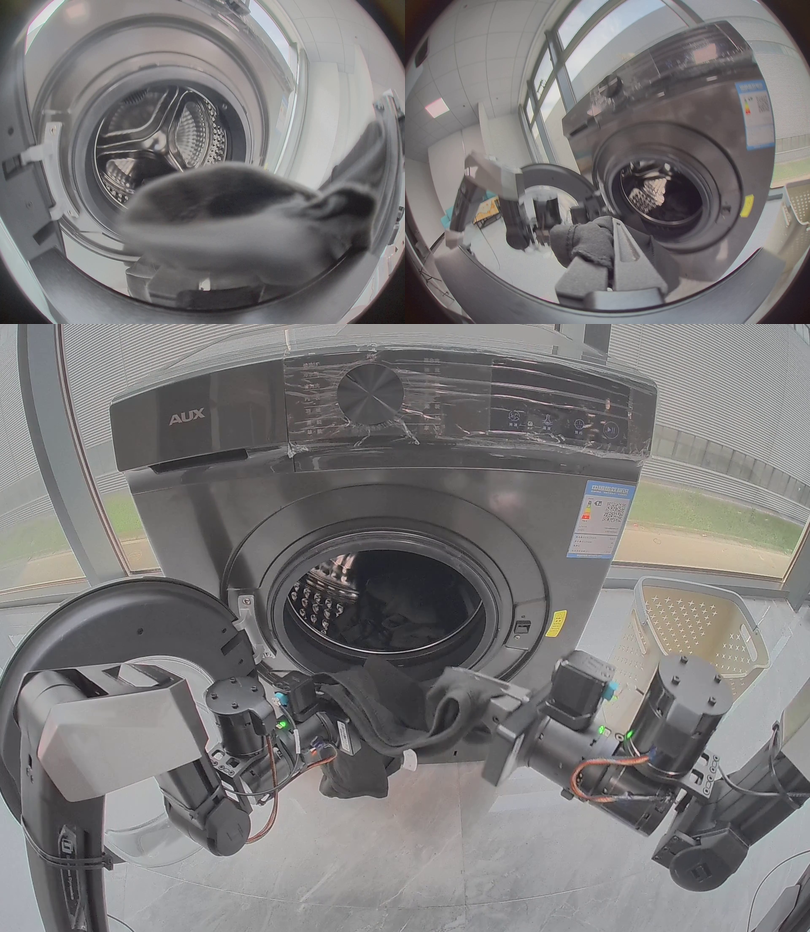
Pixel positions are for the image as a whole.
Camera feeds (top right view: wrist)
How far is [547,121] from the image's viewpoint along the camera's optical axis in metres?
2.137

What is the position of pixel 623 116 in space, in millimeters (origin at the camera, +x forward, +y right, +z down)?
(239, 35, -102)

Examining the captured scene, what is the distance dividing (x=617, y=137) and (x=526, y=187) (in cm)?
36.6

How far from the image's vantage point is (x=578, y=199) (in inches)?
14.88

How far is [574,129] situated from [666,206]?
1.555 feet

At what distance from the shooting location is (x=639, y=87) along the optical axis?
185mm

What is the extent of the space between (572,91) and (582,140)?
1332 millimetres

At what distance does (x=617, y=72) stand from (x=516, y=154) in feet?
13.273

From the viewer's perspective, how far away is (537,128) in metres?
2.510

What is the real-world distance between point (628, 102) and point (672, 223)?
419 millimetres

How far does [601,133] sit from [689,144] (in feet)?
0.723

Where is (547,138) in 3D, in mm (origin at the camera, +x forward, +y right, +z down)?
(2342, -1422, -533)

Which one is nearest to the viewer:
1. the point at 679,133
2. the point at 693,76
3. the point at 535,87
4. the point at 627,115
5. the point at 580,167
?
the point at 693,76

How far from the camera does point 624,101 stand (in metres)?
0.219

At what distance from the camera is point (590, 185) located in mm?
394

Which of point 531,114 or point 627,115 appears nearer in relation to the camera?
point 627,115

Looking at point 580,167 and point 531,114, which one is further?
point 531,114

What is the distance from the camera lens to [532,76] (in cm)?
203.5

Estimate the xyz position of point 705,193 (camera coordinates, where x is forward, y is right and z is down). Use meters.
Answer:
(0.179, 0.205, 0.068)

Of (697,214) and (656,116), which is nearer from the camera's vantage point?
(656,116)

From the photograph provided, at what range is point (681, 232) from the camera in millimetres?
267

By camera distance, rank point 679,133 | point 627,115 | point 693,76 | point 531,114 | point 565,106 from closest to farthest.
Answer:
1. point 693,76
2. point 679,133
3. point 627,115
4. point 565,106
5. point 531,114

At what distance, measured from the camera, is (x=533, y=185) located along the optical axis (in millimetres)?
346
